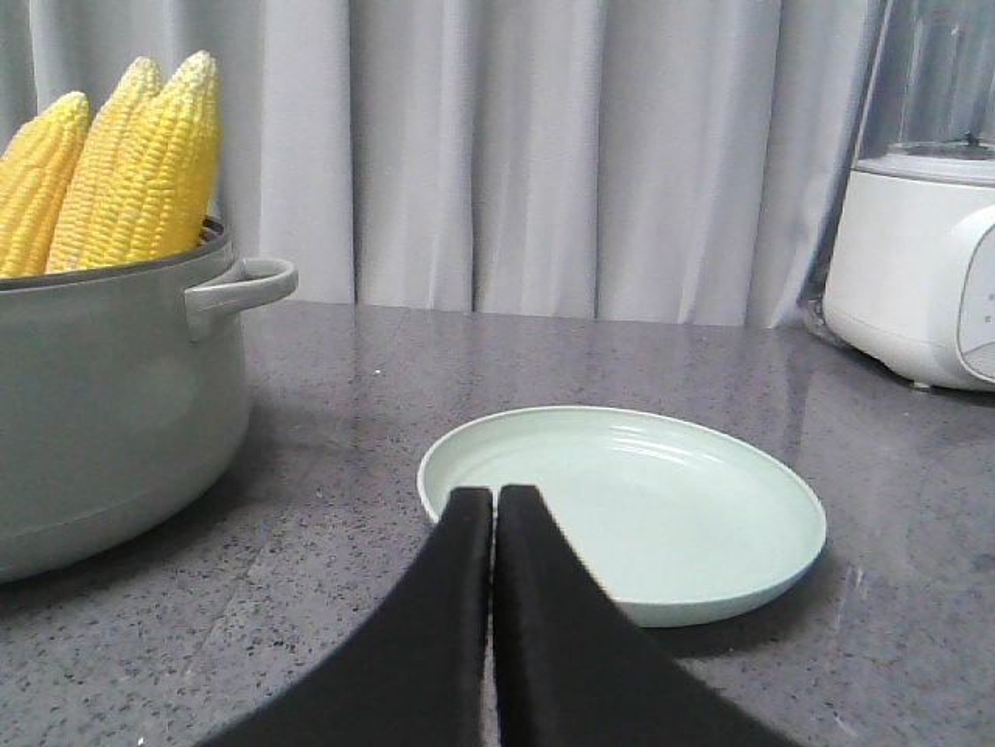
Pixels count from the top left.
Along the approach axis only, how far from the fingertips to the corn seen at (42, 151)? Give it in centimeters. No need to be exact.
Around 34 centimeters forward.

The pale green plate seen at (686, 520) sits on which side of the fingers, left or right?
That's right.

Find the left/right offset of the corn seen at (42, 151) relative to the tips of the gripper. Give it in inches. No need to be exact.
About 10 inches to the left, I think.

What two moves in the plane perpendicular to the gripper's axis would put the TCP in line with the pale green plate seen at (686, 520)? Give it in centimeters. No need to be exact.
It's 9 centimeters to the right and 15 centimeters down in the gripper's frame.

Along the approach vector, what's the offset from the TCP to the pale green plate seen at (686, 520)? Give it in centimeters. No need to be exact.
Approx. 24 centimeters.

